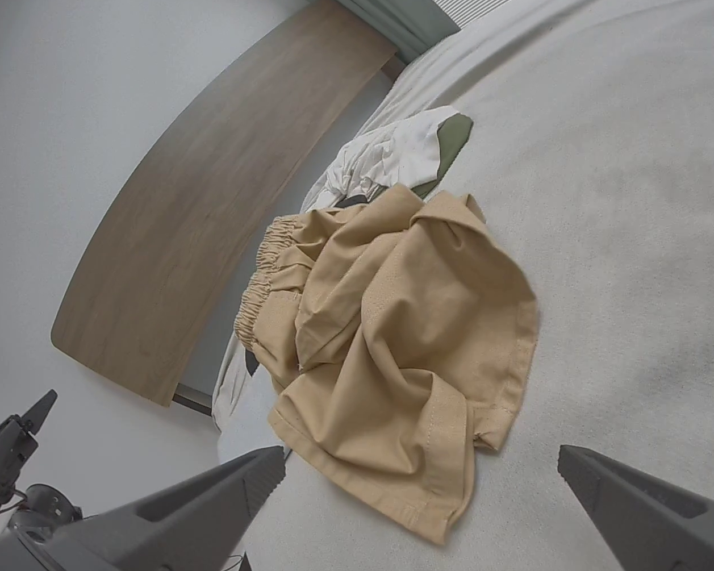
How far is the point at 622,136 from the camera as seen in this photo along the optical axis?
140 mm

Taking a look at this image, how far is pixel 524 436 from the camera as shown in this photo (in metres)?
0.118

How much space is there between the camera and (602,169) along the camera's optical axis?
0.479 ft

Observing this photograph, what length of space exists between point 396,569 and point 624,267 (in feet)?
0.706

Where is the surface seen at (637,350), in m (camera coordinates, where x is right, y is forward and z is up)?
(0.122, 0.090, -0.028)

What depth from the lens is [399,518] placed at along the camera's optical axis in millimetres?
135

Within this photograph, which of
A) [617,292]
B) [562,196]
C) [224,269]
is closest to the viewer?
[617,292]

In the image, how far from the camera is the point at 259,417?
345mm

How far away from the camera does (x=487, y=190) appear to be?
0.786 ft

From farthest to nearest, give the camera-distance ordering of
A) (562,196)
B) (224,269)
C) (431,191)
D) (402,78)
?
(402,78) > (224,269) > (431,191) > (562,196)

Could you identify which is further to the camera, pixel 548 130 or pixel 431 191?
pixel 431 191

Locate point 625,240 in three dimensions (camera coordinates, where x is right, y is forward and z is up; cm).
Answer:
(14.1, 11.6, 2.7)

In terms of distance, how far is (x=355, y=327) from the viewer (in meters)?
0.174

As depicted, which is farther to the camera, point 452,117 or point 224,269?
point 224,269

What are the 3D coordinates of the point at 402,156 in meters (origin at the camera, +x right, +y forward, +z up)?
(0.056, 0.377, 0.173)

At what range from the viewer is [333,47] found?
942 millimetres

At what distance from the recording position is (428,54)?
0.891m

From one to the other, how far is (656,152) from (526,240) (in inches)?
4.21

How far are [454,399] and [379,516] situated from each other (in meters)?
0.097

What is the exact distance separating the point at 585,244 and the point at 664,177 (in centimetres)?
6.6

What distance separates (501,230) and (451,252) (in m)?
0.063

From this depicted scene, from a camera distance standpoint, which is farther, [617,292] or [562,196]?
[562,196]

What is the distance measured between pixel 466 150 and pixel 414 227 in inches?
7.91
